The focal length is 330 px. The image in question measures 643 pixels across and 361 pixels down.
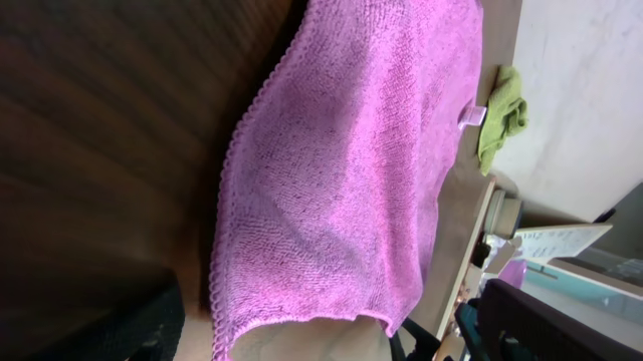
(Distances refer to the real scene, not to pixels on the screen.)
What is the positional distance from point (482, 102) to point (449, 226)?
0.696 feet

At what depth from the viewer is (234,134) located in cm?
9.7

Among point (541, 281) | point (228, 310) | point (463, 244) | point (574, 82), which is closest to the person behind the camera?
point (228, 310)

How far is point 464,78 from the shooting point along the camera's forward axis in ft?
0.964

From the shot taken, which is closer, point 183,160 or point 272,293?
point 183,160

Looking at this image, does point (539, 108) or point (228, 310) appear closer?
point (228, 310)

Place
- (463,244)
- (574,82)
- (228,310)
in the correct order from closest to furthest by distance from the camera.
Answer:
(228,310) < (574,82) < (463,244)

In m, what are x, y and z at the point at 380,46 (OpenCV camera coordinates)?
(0.022, -0.053, 0.127)

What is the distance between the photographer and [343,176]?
15.8 centimetres

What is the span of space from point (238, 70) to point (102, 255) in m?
0.061

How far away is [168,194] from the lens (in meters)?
0.089

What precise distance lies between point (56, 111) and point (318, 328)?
7.29 inches

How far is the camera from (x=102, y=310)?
0.271 ft

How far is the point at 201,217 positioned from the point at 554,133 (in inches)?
39.80

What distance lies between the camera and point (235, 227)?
0.335 feet

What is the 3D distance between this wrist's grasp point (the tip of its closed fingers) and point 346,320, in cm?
16.5

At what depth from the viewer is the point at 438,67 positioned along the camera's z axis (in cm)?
23.1

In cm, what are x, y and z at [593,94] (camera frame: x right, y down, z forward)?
(58.2, -18.8, 69.9)

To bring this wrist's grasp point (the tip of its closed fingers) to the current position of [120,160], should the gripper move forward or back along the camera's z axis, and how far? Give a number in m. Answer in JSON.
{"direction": "back", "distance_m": 0.020}

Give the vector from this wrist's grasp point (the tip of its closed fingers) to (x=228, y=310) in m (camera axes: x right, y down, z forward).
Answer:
(-0.031, 0.009, 0.012)

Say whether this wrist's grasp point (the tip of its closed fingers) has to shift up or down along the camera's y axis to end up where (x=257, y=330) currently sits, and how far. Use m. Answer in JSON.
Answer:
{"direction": "down", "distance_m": 0.034}

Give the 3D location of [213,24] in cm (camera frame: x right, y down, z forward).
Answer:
(-2.9, -4.1, 8.5)

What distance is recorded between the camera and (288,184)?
0.412 feet

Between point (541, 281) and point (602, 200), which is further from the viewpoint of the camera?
point (541, 281)

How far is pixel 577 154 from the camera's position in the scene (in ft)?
2.986

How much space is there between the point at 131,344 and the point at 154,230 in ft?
0.093

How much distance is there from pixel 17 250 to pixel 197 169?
0.042 m
